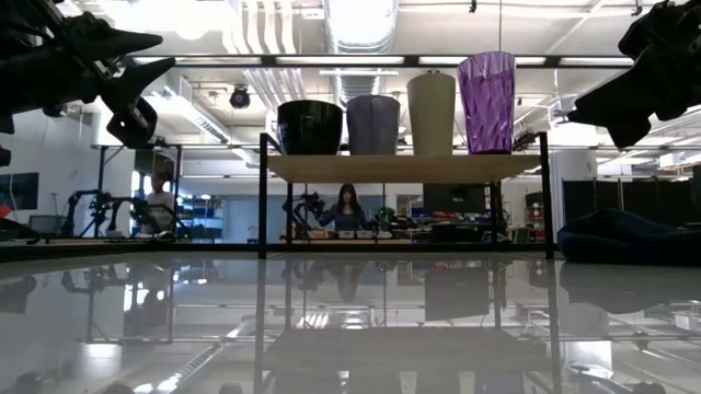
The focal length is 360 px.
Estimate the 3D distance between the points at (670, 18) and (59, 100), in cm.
64.2
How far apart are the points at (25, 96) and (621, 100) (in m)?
0.619
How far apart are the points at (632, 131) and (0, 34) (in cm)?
69.8
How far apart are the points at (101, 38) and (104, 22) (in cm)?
6.6
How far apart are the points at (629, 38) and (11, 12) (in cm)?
68.3
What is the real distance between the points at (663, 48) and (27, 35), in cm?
68.8
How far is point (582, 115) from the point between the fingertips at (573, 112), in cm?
1.7
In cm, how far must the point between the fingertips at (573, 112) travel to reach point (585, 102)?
1.9
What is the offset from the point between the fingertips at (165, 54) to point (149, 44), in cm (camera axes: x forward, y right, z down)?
-1.7, -0.8, -0.3
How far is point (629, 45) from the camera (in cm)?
40.5
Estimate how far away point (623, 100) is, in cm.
35.5
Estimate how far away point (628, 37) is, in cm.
40.1
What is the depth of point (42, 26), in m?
0.329
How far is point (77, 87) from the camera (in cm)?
37.9
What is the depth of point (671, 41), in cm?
36.1
